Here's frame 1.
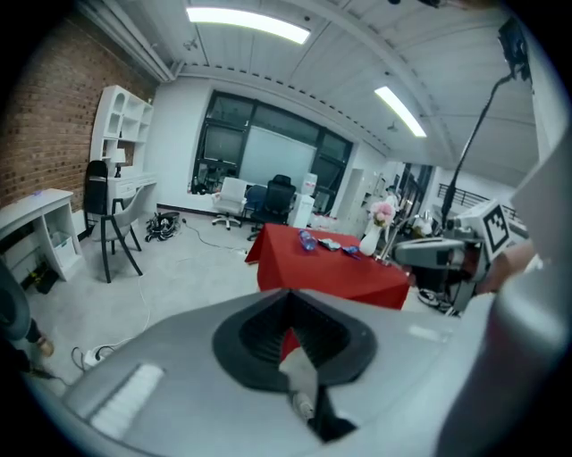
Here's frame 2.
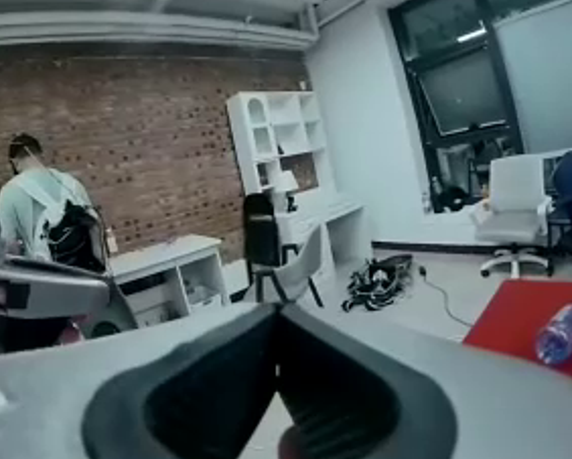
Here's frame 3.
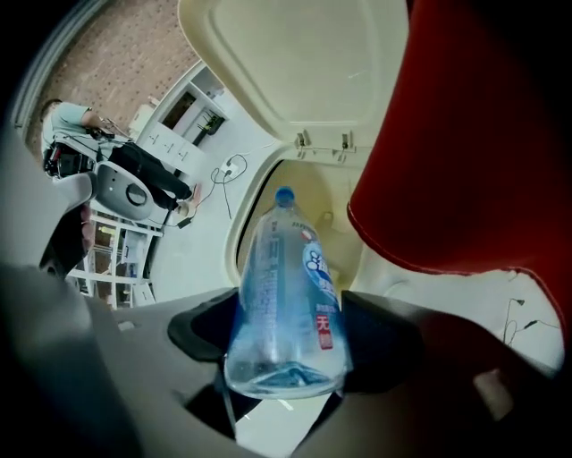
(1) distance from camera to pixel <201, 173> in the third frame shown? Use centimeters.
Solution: 120 centimetres.
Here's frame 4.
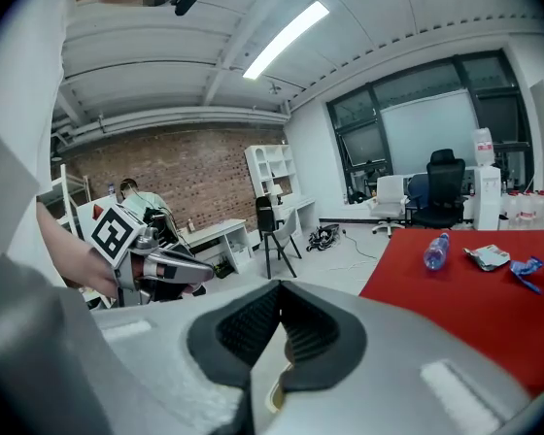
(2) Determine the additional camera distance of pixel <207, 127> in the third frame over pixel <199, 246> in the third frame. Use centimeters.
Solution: 52 centimetres.
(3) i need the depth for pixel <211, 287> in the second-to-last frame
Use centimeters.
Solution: 77 centimetres.
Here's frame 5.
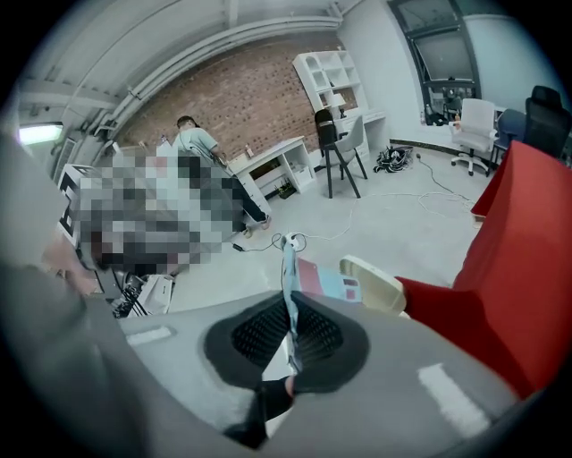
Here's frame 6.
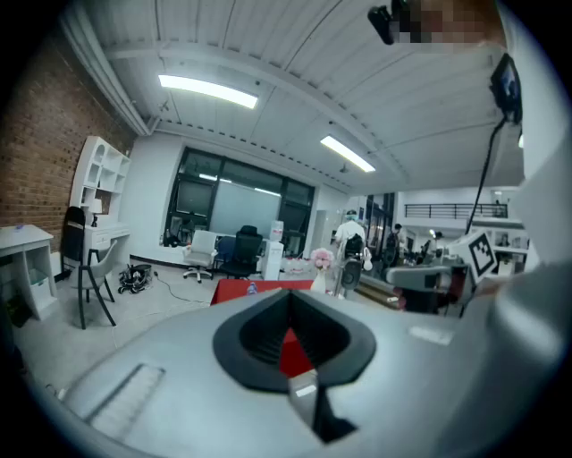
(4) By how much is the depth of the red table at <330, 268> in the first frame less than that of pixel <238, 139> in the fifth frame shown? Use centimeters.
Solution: 123 centimetres.
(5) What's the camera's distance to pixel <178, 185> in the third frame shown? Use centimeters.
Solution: 87 centimetres.
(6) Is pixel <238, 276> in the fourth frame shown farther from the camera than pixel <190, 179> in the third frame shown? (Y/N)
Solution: Y.
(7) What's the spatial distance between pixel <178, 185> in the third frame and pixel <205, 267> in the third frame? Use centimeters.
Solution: 68 centimetres.
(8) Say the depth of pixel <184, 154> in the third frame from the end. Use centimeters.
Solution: 204 centimetres.
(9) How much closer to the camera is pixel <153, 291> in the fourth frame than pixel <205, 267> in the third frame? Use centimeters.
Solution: 63 centimetres.
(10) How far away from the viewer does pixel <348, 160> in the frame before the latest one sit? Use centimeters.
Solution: 123 centimetres.
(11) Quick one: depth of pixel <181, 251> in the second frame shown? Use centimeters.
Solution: 214 centimetres.
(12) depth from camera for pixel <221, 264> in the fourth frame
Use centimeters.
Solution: 233 centimetres.
